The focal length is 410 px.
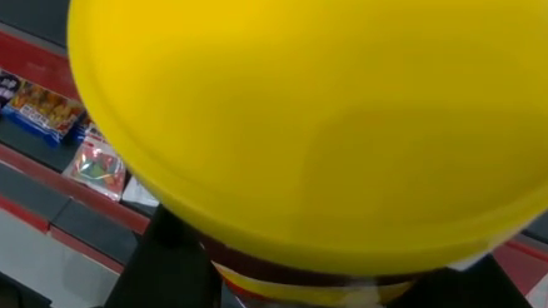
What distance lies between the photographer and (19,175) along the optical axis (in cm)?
118.9

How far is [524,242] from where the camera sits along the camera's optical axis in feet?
0.888

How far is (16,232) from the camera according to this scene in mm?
1193

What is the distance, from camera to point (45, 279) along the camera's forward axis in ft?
3.753

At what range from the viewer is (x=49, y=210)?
1145 millimetres

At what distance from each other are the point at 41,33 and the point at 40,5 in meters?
0.043

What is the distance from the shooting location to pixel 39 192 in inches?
45.97

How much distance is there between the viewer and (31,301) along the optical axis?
39.7cm

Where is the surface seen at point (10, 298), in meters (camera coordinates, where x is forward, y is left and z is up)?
(0.388, 0.250, -0.137)

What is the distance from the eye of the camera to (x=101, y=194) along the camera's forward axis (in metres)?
0.739

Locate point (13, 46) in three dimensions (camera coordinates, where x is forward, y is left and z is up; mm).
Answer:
(364, 237, 97)

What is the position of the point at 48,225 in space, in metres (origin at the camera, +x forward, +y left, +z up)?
(1.135, 0.628, -0.200)

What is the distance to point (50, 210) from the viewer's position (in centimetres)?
114.5
